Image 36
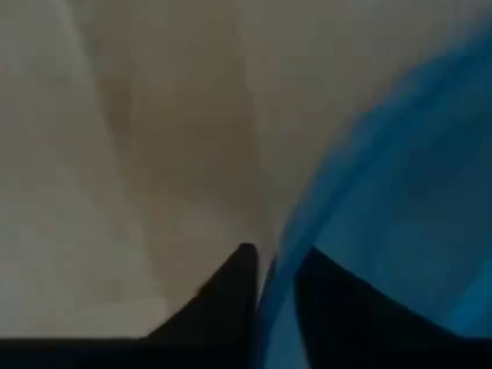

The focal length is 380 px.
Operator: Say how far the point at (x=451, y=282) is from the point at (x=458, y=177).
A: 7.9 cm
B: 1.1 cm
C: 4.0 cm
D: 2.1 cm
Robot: C
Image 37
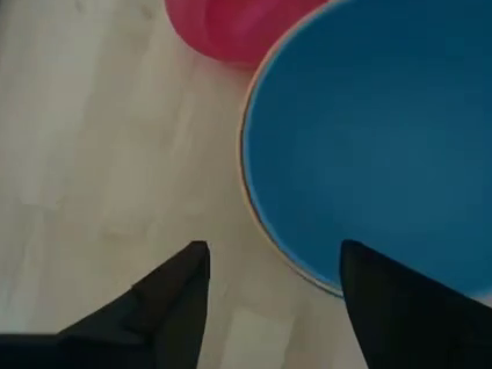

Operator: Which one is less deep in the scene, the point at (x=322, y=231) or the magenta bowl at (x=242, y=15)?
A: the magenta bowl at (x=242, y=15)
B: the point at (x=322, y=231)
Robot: B
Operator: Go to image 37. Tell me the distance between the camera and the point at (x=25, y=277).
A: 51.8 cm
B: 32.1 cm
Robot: B
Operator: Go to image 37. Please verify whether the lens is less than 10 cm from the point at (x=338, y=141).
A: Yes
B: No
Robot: B
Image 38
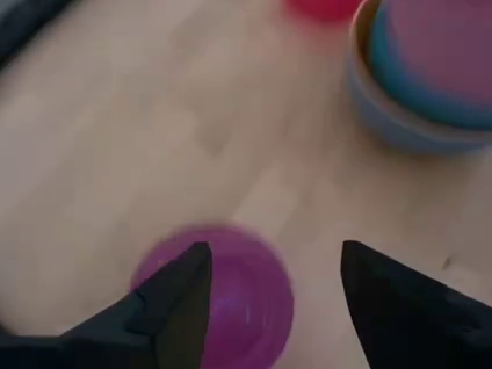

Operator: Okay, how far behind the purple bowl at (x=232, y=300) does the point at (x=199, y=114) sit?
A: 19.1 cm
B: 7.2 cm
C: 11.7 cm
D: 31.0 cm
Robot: B
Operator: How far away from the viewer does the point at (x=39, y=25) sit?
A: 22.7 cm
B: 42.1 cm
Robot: B
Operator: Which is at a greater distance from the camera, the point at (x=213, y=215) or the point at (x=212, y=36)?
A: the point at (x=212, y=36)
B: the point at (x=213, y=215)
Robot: A
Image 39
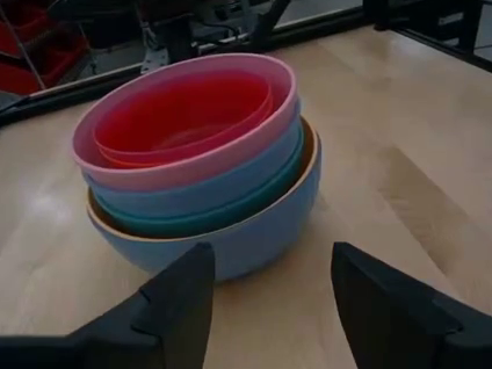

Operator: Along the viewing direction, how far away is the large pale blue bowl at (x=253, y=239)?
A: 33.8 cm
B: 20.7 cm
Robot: B
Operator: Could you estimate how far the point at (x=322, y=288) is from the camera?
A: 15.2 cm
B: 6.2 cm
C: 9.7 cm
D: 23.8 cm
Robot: D
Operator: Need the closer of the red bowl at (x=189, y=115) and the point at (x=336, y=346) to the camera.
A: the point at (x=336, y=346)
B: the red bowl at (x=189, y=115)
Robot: A
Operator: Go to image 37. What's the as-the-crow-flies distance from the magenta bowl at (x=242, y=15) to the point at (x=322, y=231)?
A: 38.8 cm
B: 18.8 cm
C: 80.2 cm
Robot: B
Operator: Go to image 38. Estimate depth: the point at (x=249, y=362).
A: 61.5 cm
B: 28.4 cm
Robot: B
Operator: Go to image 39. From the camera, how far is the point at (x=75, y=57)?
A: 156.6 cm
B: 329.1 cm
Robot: B
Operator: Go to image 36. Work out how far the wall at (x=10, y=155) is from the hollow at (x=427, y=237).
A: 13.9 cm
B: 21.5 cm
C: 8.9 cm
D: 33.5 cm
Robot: A
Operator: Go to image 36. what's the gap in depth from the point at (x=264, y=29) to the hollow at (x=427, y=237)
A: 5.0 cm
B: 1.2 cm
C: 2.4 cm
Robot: C
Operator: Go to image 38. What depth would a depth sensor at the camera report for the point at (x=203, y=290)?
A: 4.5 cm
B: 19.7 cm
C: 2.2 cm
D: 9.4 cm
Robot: D
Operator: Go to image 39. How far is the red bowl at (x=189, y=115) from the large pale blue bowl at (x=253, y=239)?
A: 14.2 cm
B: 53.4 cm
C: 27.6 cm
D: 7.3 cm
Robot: A
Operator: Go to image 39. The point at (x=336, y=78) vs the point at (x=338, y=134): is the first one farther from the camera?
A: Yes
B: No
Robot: A
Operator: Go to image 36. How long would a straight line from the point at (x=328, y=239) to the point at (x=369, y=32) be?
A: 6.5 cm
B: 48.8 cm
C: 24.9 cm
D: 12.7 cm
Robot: A
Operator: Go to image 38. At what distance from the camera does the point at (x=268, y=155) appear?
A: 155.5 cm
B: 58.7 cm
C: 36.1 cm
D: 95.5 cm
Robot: C
